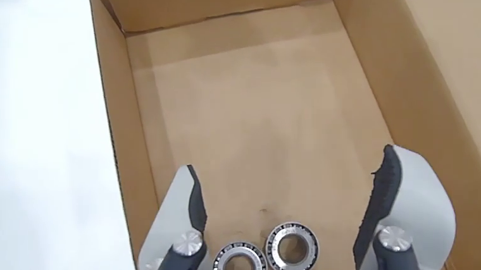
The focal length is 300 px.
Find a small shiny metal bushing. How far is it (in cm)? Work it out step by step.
Location: (289, 231)
Opposite edges: (265, 249), (318, 249)
Size in the image = 318 - 265 = 53 px
True size ~ 3.7 cm
Distance = focal length * true size / size in the image = 300 * 3.7 / 53 = 20.9 cm
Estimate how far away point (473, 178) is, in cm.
19.4
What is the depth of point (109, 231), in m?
0.219
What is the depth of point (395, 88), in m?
0.242
